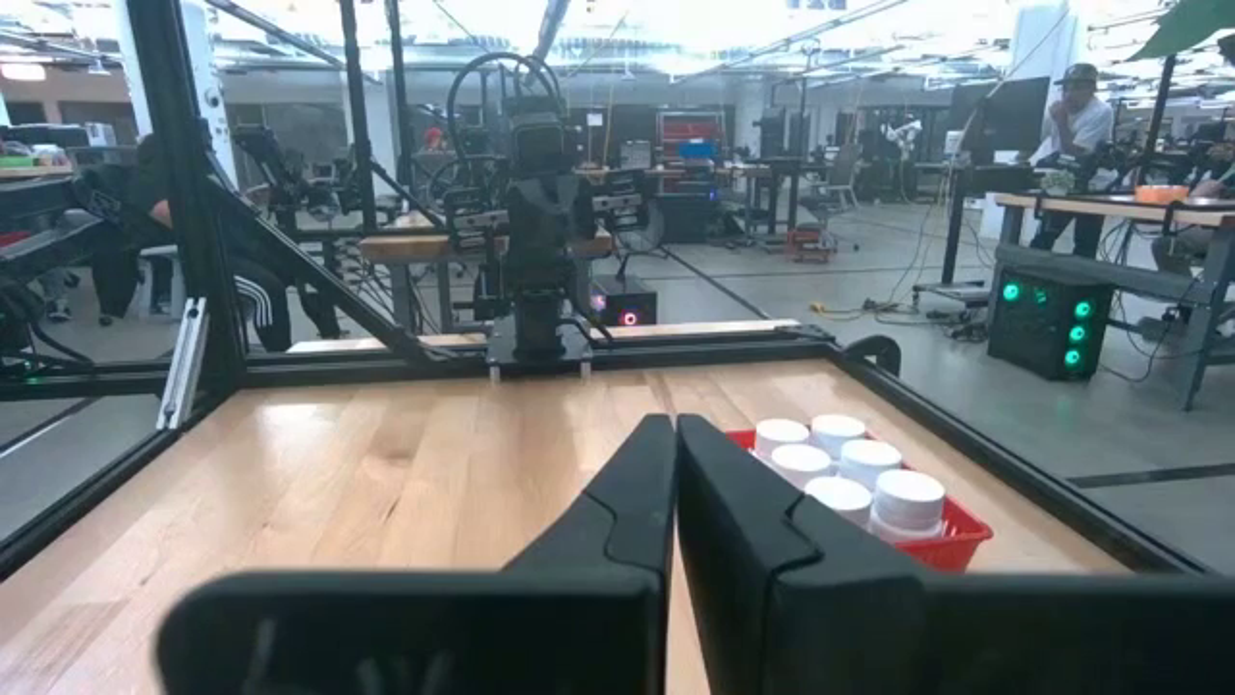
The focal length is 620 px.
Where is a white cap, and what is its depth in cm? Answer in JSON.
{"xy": [795, 456], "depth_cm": 39.5}
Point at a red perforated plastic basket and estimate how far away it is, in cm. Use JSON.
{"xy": [946, 551], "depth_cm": 33.3}
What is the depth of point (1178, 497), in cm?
207.8
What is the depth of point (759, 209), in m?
5.16
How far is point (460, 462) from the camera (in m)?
0.55
